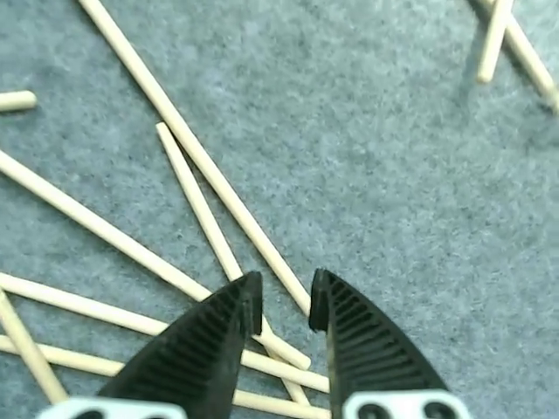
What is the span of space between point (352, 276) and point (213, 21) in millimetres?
112

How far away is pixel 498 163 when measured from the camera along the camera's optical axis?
0.165 meters

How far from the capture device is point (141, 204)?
150 millimetres

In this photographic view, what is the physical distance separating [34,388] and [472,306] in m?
0.184

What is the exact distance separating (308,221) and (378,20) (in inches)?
3.21

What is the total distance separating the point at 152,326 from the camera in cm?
15.1

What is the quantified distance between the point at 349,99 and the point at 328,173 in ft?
0.097

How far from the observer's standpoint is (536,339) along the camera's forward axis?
0.591 ft

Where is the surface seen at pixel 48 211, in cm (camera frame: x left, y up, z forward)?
(8.8, 0.0, 14.6)

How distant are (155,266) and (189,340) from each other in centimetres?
5.8

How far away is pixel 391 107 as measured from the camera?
0.156m

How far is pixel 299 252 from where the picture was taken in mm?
160

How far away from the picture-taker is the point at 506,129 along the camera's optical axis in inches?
6.45

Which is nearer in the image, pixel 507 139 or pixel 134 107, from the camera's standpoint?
pixel 134 107

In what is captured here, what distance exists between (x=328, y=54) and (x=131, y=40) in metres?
0.072

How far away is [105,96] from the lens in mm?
142

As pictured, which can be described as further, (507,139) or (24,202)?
(507,139)

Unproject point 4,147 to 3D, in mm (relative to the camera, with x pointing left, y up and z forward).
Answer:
(101, 22, 140)

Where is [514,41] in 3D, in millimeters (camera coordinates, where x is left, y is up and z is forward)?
(-90, 67, 157)

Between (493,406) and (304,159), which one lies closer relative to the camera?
(304,159)

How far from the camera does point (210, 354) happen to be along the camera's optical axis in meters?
0.091
